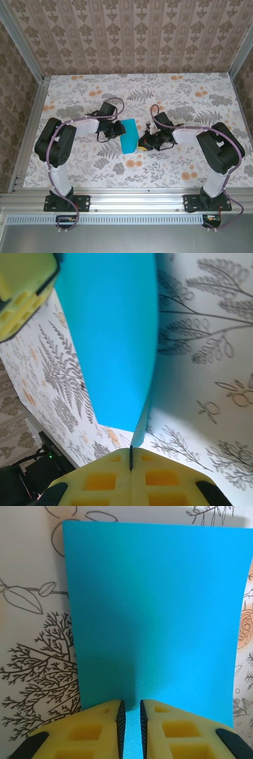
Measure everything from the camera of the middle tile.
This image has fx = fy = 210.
If the hand keeps moving straight where it points, how far until the fingertips are level with the sheet at pixel [110, 332]? No need to be exact.
Answer: 31 mm.
lateral delta fingertips to the sheet at pixel [110, 332]
No need to be exact.
Answer: Left 10 mm.
Which way, up or down in the wrist camera picture, should the jaws move so they point straight at the sheet at pixel [110, 332]?
Answer: Up.
